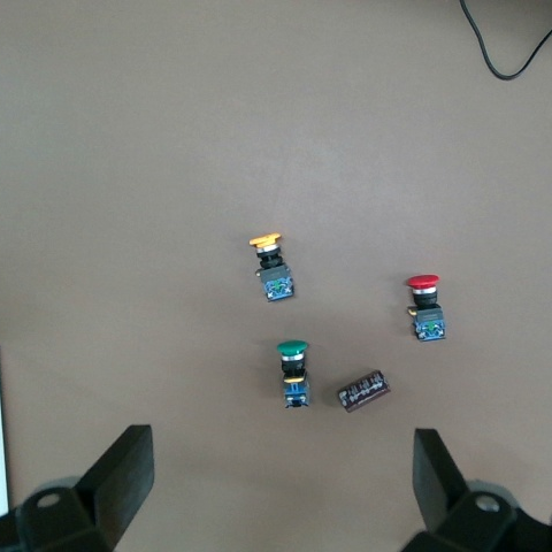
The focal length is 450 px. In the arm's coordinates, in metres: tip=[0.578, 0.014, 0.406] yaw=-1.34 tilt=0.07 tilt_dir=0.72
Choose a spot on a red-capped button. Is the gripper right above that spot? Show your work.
Red-capped button: pixel (427, 281)
Spot straight below the gripper: (315, 305)
Error right in the picture ≈ 0.137 m
Error up in the picture ≈ 0.033 m
Picture right, in the arm's axes = (cos(yaw), sin(yaw)) = (cos(-1.34), sin(-1.34)) = (0.229, -0.973)
Picture up, in the arm's axes = (-sin(yaw), cos(yaw)) = (0.973, 0.229)
Move = error right · picture right + error up · picture up = 0.137 · (0.229, -0.973) + 0.033 · (0.973, 0.229) = (0.063, -0.126) m
New position = tip + move = (0.578, 0.014) + (0.063, -0.126) = (0.641, -0.112) m
Distance to move = √(0.063² + (-0.126)²) = 0.141 m
Lined up (within 0.02 m)? 0.141 ≥ 0.02, so no
